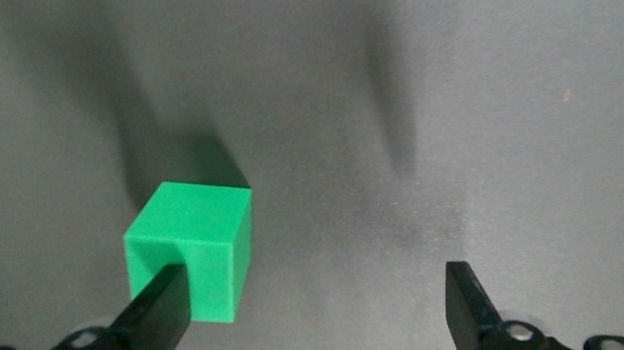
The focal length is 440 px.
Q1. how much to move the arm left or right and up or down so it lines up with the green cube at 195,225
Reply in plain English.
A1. 4.0 cm left and 3.0 cm up in the gripper frame.

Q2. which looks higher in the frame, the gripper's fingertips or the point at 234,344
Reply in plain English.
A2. The gripper's fingertips are higher in the frame.

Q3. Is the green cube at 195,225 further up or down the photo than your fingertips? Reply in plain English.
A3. In the photo, the green cube at 195,225 appears further up.

